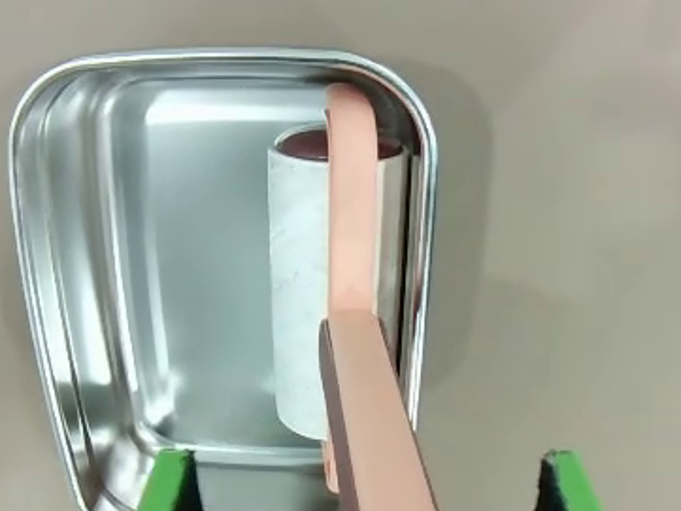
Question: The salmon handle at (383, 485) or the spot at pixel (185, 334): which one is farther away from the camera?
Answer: the spot at pixel (185, 334)

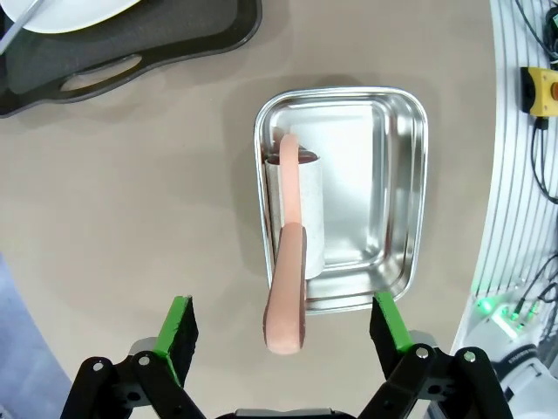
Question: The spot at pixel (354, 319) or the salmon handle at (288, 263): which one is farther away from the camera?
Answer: the spot at pixel (354, 319)

